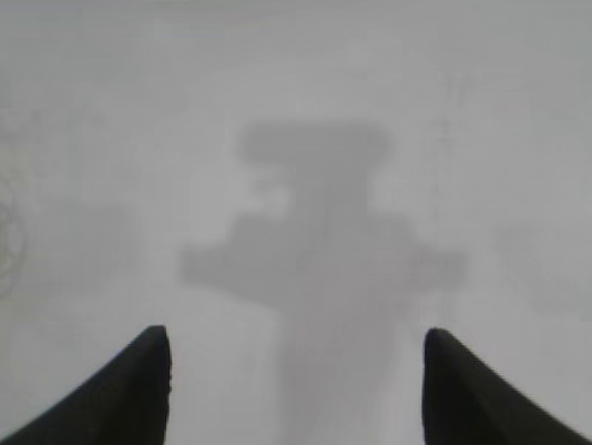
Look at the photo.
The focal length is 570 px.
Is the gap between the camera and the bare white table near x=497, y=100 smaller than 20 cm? no
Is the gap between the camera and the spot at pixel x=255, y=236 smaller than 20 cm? no
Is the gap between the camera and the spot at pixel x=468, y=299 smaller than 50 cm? yes
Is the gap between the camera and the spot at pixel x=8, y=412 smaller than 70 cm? yes
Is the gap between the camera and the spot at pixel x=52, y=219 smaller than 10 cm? no
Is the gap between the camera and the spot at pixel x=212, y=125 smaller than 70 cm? yes
